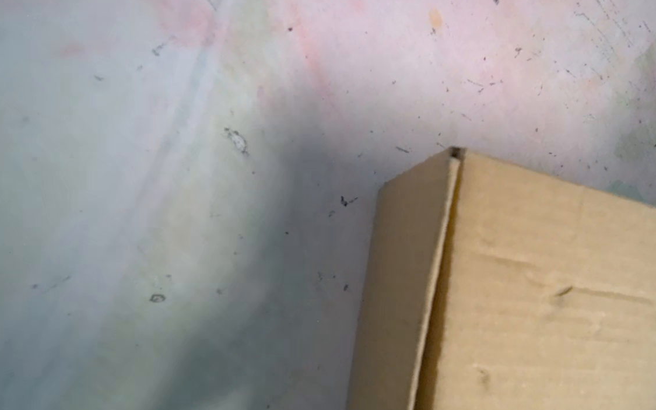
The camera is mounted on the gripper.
Q1. How far is the paper box located at (x=582, y=375) from where the picture was taken? Tell me briefly.
A1. About 3.9 inches.

Q2. How far away from the viewer does pixel (x=276, y=158) sit? Tell me briefly.
A2. 5.1 inches.

Q3. Find the depth of pixel (x=362, y=124). Tell me briefly.
A3. Maybe 5.5 inches.

Q4. Between the paper box located at (x=582, y=375) and pixel (x=276, y=158), how far is it? Answer in a sentence.
A4. That's roughly 4.4 inches.

Q5. Checking: how far is pixel (x=88, y=32) from my camera right now? Answer in a sentence.
A5. Pixel (x=88, y=32) sits about 4.7 inches away.

Q6. How long would a straight line from pixel (x=221, y=120) to pixel (x=554, y=25) be? Answer in a sentence.
A6. The distance is about 5.9 inches.

Q7. Determine the distance from pixel (x=45, y=14) to pixel (x=88, y=32). Tell me briefly.
A7. Just about 0.3 inches.

Q8. I need to know: is pixel (x=45, y=14) nearer the camera than pixel (x=458, y=203) is?
A8. no

